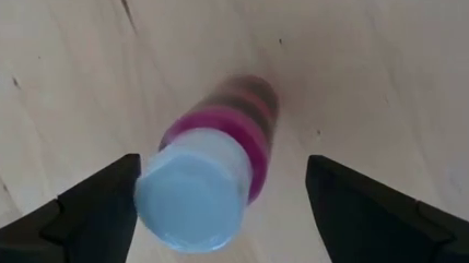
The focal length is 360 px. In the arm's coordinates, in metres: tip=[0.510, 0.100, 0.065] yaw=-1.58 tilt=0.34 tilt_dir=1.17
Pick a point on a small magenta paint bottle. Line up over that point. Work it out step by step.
Small magenta paint bottle: pixel (199, 184)
Spot straight below the gripper: (228, 170)
Gap right in the image ≈ 0.000 m
Gap up in the image ≈ 0.008 m (measured parallel to the ground, though from here the point appears below the landing spot)
Image right, in the arm's axes = (cos(yaw), sin(yaw)) = (cos(-1.58), sin(-1.58)) = (-0.009, -1.000)
Image up, in the arm's axes = (-sin(yaw), cos(yaw)) = (1.000, -0.009)
Move = gap right · image right + gap up · image up = 0.000 · (-0.009, -1.000) + 0.008 · (1.000, -0.009) = (0.008, 0.000) m
Target = tip + move = (0.510, 0.100) + (0.008, 0.000) = (0.518, 0.100) m
Distance to move = √(0.008² + 0.000²) = 0.008 m
Lined up already (within 0.02 m)? 0.008 < 0.02, so yes
